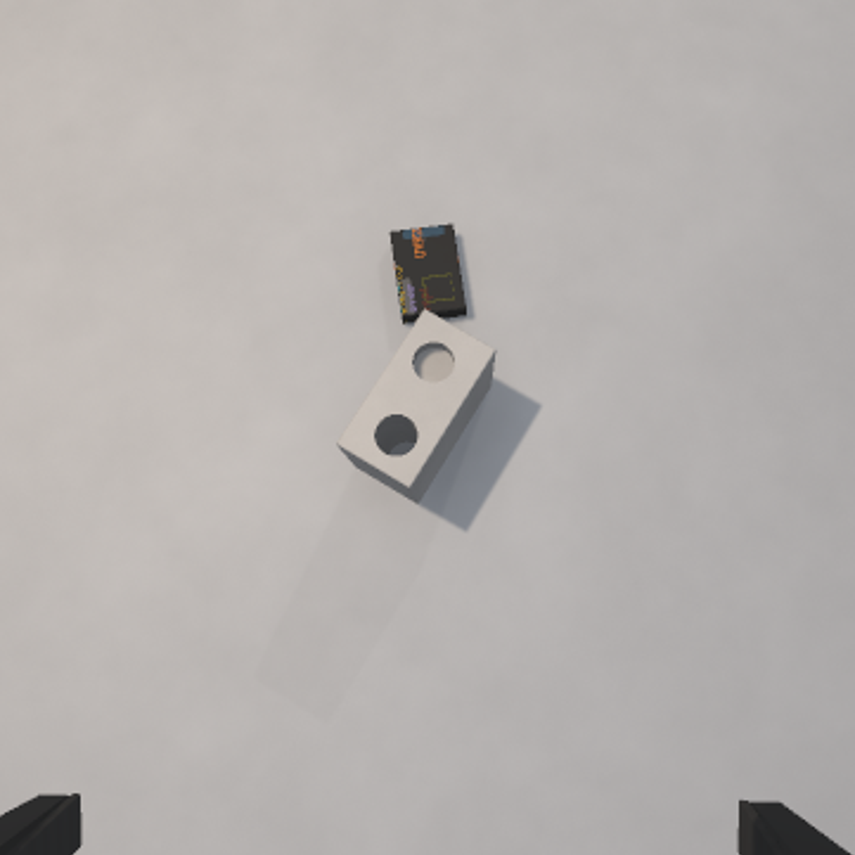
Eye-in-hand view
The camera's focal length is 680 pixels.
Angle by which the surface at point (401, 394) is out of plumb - 90 deg
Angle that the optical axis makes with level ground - 76 deg
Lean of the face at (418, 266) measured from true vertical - 90 deg
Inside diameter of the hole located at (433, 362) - 19 millimeters
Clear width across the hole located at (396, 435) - 19 millimeters
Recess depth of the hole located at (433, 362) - 8 millimeters
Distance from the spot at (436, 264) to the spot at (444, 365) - 81 millimeters
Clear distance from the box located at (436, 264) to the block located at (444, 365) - 17 millimeters
